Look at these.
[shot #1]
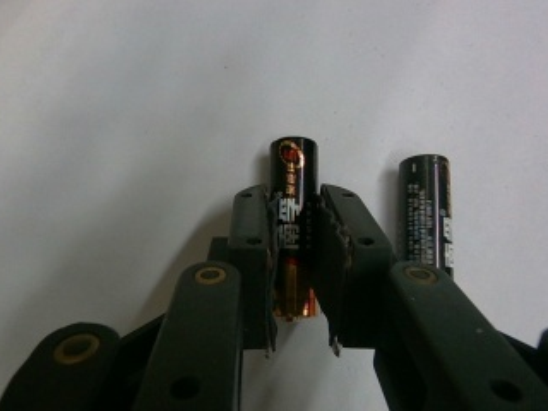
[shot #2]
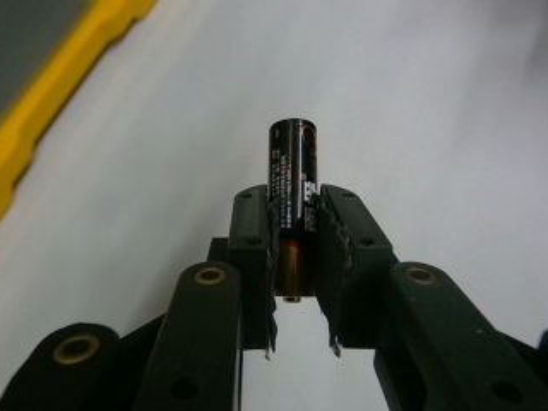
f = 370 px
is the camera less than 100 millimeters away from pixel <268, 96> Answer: No
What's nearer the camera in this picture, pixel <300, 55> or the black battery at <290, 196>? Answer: Looks like the black battery at <290, 196>.
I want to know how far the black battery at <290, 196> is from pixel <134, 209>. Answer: It comes to 120 millimeters.
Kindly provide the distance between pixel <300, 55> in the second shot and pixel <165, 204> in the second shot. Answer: Roughly 127 millimeters.
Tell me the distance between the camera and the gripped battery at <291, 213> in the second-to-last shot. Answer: It's about 90 millimeters away.
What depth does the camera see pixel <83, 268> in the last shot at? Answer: It's 182 millimeters away.
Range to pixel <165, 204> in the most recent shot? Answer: The depth is 197 millimeters.
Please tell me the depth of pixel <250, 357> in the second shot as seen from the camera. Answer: Roughly 175 millimeters from the viewpoint.
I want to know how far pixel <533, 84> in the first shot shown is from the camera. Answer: 131 millimeters or so.
